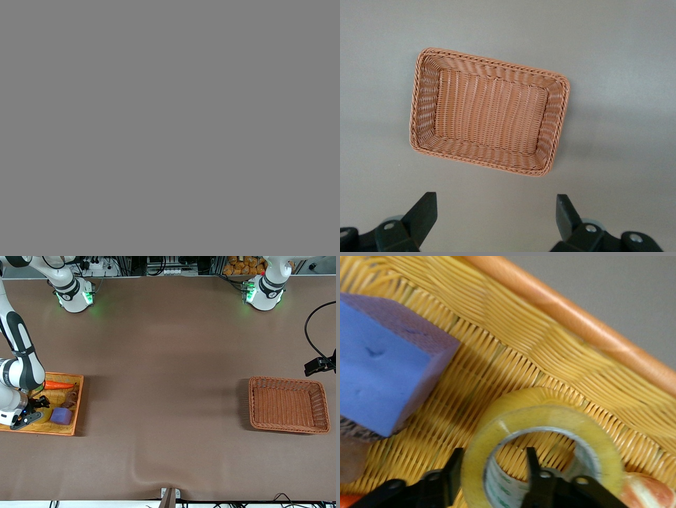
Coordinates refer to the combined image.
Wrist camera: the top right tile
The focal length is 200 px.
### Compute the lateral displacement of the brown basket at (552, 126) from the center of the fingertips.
right 11.3 centimeters

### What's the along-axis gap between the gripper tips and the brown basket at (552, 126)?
about 32.5 centimeters

